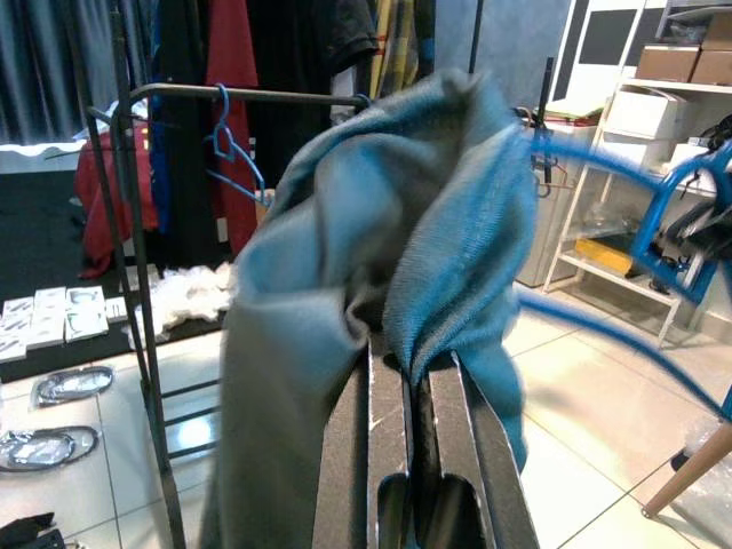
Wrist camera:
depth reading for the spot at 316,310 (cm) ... 10.0
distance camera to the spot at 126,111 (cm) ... 72.1
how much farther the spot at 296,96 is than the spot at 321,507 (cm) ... 80.7
